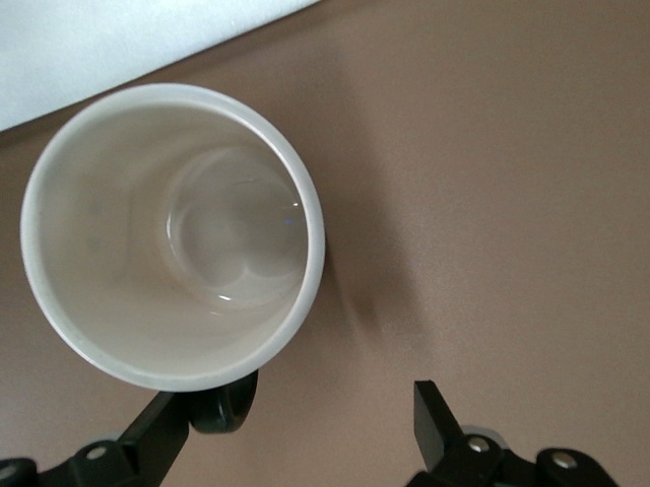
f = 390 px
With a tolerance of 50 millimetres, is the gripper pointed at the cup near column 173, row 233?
No

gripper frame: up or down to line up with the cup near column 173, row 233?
Up

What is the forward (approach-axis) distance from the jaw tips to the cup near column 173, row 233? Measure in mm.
49 millimetres

